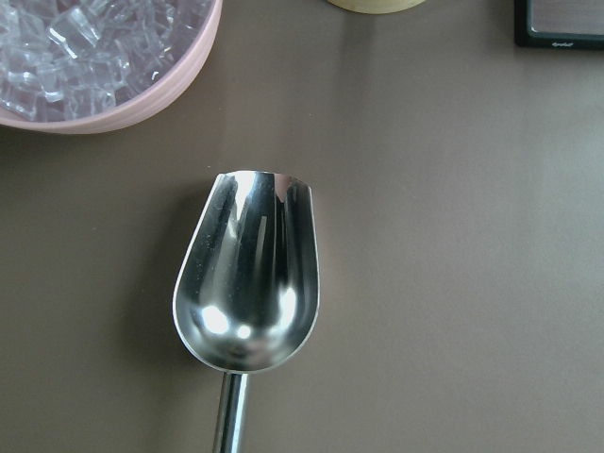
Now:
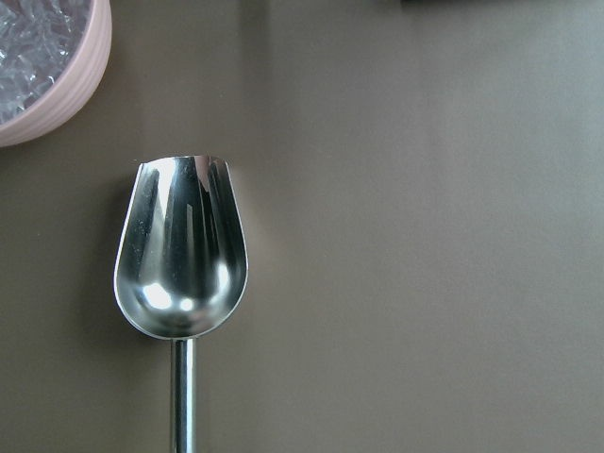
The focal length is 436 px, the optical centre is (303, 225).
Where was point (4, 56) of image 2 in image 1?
[97, 36]
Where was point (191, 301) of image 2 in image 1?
[248, 328]
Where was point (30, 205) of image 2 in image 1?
[91, 195]
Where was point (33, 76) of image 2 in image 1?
[127, 64]
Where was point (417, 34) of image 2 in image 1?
[526, 83]
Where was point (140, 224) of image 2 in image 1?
[207, 237]
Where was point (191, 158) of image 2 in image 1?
[270, 174]
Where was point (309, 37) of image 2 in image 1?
[411, 67]
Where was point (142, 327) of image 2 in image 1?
[196, 352]
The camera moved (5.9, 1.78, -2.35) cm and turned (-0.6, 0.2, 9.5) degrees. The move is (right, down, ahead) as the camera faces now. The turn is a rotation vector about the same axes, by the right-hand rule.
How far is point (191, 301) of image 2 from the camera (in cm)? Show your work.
Match in image 1: (248, 328)
Lens distortion: small
Without the rotation = (248, 328) rotated by (0.6, -0.2, -9.5) degrees = (264, 331)
Parallax in x = 264 - 191 = 73 px
Pixels from centre = 264 - 303 = -39 px
Depth = (focal length · move right - pixels from centre · move ahead) / parallax = (436 · 5.9 - (-39) · (-2.35)) / 73 = (2572.4 - 91.65) / 73 = 2480.75 / 73 = 34.0 cm
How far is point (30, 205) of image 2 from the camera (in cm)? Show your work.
Match in image 1: (91, 195)
Lens distortion: small
Without the rotation = (91, 195) rotated by (0.6, -0.2, -9.5) degrees = (87, 226)
Parallax in x = 87 - 30 = 57 px
Pixels from centre = 87 - 303 = -216 px
Depth = (focal length · move right - pixels from centre · move ahead) / parallax = (436 · 5.9 - (-216) · (-2.35)) / 57 = (2572.4 - 507.6) / 57 = 2064.8 / 57 = 36.2 cm
